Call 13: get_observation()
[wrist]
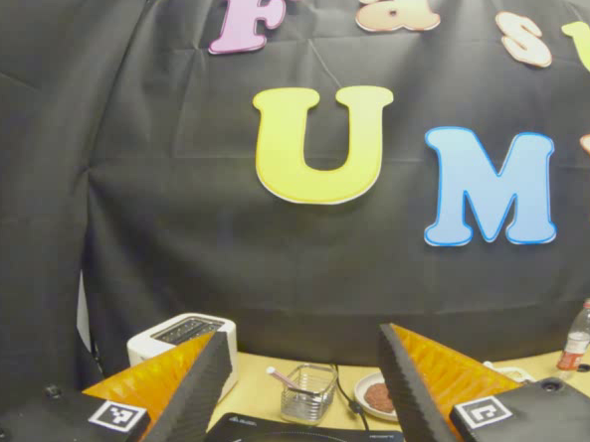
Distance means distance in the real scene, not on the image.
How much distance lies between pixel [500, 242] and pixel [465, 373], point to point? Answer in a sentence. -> The real-world distance between pixel [500, 242] and pixel [465, 373] is approximately 72.3 centimetres.
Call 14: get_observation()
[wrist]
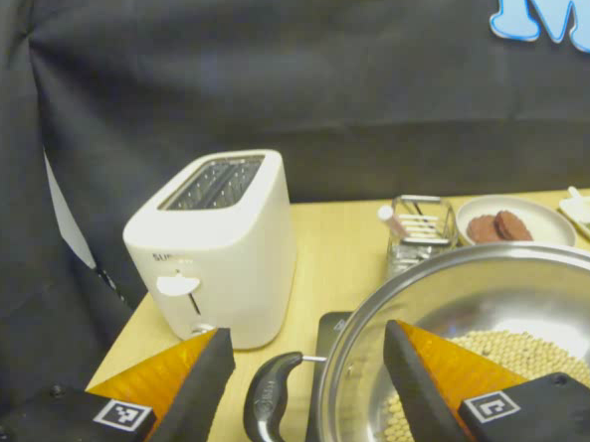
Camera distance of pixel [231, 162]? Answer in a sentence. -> The estimated depth of pixel [231, 162] from the camera is 39.3 centimetres.
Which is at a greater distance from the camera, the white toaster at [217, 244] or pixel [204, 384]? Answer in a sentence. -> Between the white toaster at [217, 244] and pixel [204, 384], the one lying at greater depth is the white toaster at [217, 244].
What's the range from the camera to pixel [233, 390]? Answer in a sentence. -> Measured from the camera, pixel [233, 390] is 27.4 centimetres away.
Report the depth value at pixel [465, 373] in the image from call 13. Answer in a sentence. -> By my estimate, pixel [465, 373] in the image from call 13 is 9.5 centimetres from the camera.
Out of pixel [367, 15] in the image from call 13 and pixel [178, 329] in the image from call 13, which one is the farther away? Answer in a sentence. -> Of pixel [367, 15] in the image from call 13 and pixel [178, 329] in the image from call 13, the one farther from the camera is pixel [367, 15] in the image from call 13.
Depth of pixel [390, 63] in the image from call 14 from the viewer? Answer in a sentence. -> The picture puts pixel [390, 63] in the image from call 14 at a depth of 45.2 centimetres.
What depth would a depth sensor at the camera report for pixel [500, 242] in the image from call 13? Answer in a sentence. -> Pixel [500, 242] in the image from call 13 appears at a camera distance of 66.9 centimetres.
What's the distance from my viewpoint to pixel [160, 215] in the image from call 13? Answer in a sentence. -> The estimated depth of pixel [160, 215] in the image from call 13 from the camera is 82.2 centimetres.
